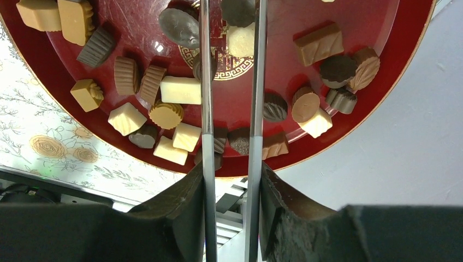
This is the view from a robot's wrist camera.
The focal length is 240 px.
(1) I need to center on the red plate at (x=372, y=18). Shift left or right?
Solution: Right, no doubt.
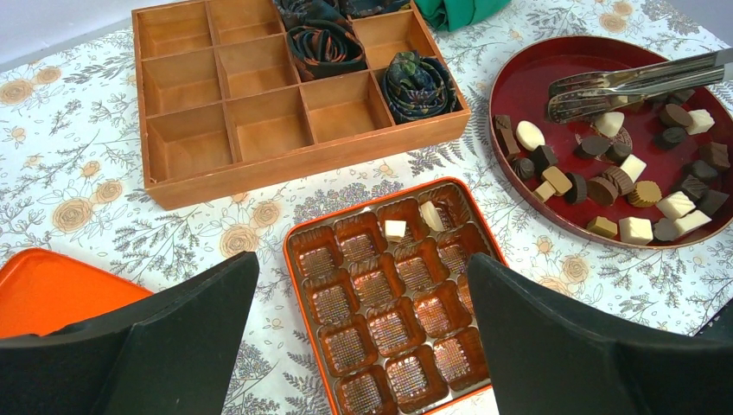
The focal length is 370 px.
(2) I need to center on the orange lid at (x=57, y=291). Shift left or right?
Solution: Left, no doubt.
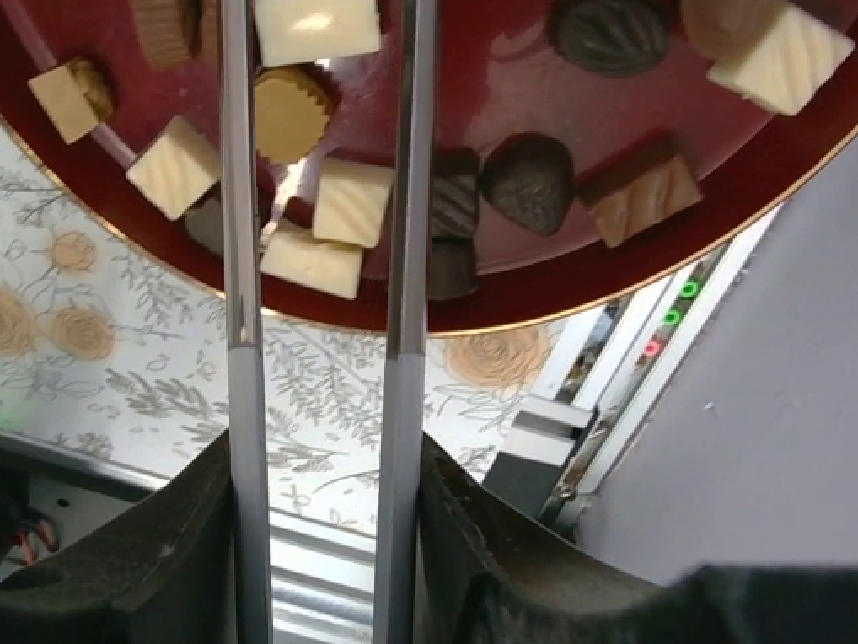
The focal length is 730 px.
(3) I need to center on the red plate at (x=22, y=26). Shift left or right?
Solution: Left, no doubt.
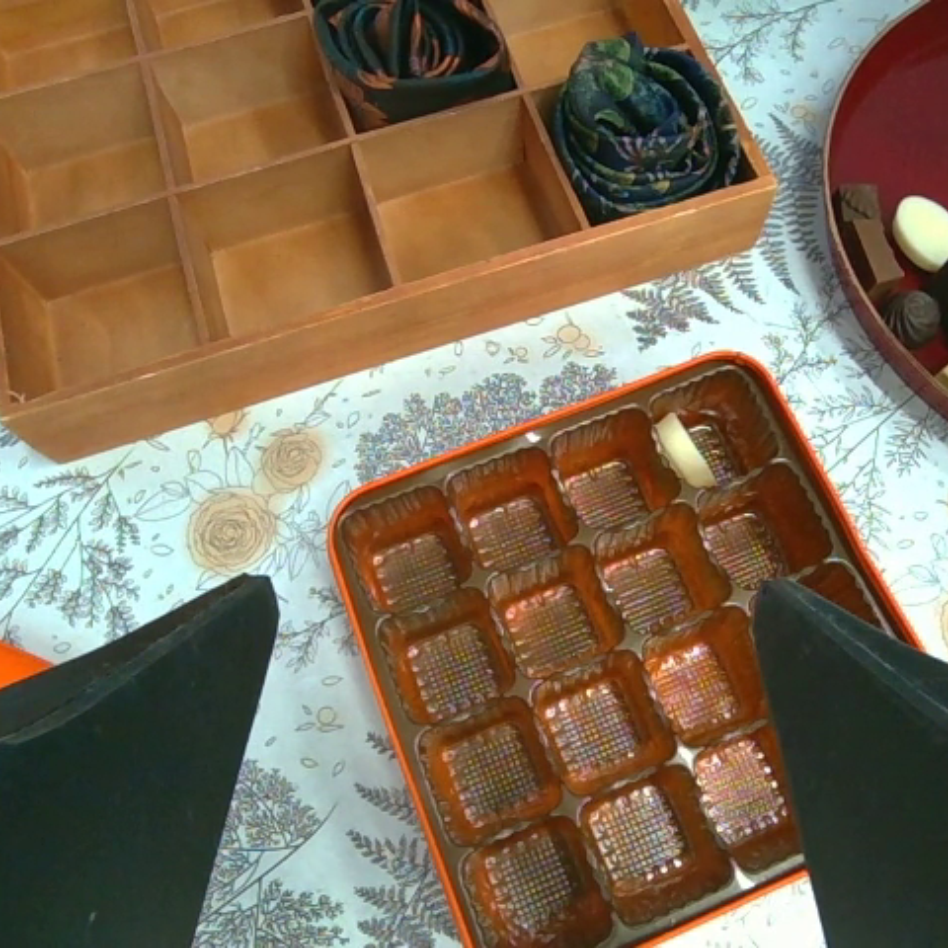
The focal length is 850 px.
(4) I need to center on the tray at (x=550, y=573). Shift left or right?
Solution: Right, no doubt.
